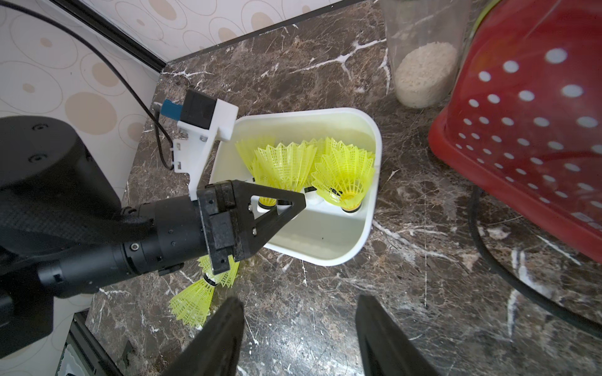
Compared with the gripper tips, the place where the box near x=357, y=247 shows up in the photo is higher.
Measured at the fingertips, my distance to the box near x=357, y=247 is 0.116 m.
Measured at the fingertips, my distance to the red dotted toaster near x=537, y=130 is 0.152 m.
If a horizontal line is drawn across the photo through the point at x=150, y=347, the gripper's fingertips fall above it.
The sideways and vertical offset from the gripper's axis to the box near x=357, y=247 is 0.053 m right and 0.048 m down.
